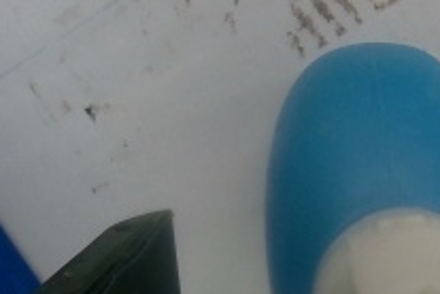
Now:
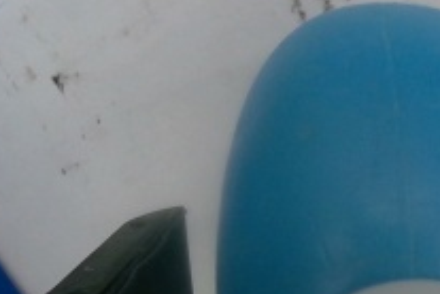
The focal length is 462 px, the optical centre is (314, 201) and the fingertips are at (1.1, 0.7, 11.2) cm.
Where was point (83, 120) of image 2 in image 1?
[112, 145]
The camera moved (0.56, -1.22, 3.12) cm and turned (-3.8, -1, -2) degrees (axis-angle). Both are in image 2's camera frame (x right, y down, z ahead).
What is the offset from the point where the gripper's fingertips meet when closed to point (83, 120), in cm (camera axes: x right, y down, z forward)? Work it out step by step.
Match in image 1: (112, 145)
Lens distortion: small
Corrected for the turn = (112, 145) rotated by (3.8, 1, 2) degrees = (122, 107)
Shift in x = 122 − 83 = 39 px
Pixels from centre = 122 − 314 = -192 px
Depth = (focal length × move right − pixels from centre × move ahead) ÷ shift = (462 × 0.56 − (-192) × 3.12) ÷ 39 = (258.72 − (-599.04)) ÷ 39 = 857.76 ÷ 39 = 22.0 cm
Right of the camera = (x − centre x) × depth ÷ focal length = (83 − 314) × 22.0 ÷ 462 = -11.0 cm
Down from the camera = (y − centre y) × depth ÷ focal length = (120 − 201) × 22.0 ÷ 462 = -3.9 cm
Offset = (right, down, depth) − fingertips = (-11.0, -3.9, 22.0) − (1.1, 0.7, 11.2) = (-12.1, -4.6, 10.8) cm
Between the fingers? no
